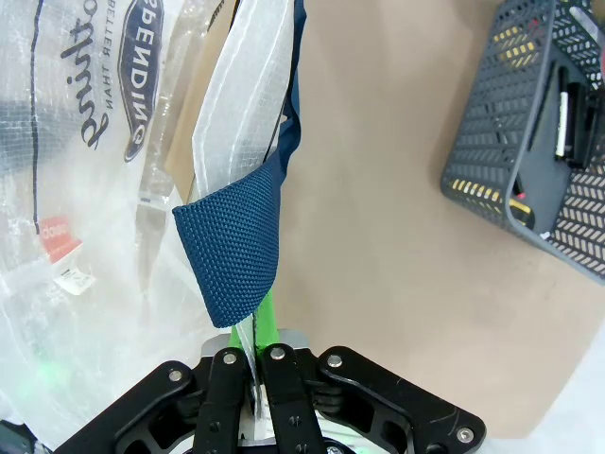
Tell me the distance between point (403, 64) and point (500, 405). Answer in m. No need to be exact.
0.53
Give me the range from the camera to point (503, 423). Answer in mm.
461
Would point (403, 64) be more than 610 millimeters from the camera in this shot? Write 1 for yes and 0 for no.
0
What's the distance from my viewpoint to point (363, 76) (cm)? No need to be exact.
34
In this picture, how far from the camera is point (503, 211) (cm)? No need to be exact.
23
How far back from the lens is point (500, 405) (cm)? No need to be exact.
45
